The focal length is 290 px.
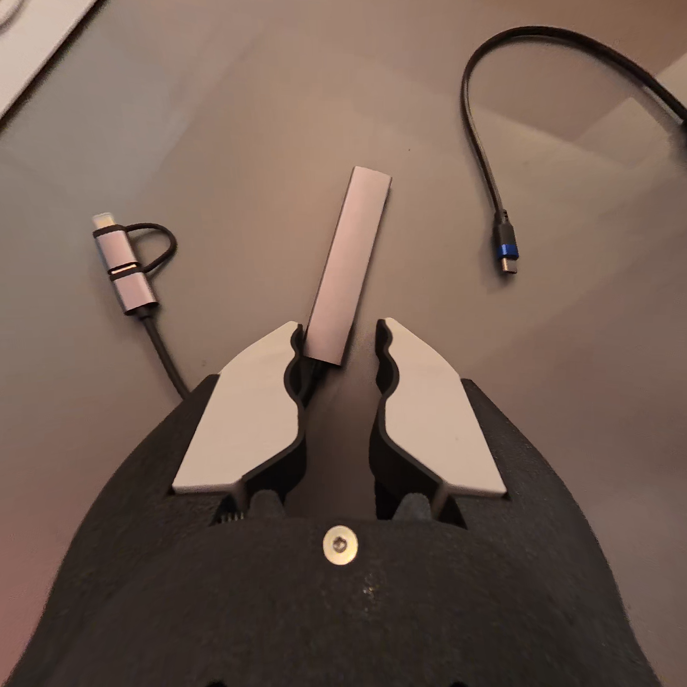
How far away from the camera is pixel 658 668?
114mm

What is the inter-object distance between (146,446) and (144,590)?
0.034 metres

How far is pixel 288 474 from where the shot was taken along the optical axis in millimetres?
71

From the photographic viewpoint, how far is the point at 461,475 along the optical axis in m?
0.065

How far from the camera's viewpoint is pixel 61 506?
142 mm

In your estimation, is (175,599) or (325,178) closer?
(175,599)

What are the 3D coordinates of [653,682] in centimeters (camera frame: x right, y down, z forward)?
(4.3, 4.7, 4.0)

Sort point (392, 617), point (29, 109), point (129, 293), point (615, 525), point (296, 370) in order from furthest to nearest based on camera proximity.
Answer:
point (29, 109)
point (129, 293)
point (615, 525)
point (296, 370)
point (392, 617)

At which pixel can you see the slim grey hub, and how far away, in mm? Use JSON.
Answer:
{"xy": [347, 256], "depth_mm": 149}

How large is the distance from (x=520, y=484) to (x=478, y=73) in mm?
217

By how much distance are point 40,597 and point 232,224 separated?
0.670 ft

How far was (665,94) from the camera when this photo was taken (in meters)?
0.149

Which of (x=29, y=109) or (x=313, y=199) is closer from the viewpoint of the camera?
(x=313, y=199)

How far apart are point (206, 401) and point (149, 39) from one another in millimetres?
256

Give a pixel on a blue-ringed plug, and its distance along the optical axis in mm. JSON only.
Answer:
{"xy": [506, 253], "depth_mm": 139}

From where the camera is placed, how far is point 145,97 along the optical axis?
181 mm

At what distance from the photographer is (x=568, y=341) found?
13.8 centimetres

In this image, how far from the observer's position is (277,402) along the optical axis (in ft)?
0.271

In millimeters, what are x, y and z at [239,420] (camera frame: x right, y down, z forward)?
(-28, 21, 77)

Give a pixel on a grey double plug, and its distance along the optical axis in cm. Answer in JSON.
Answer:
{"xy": [124, 269], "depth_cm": 15.3}
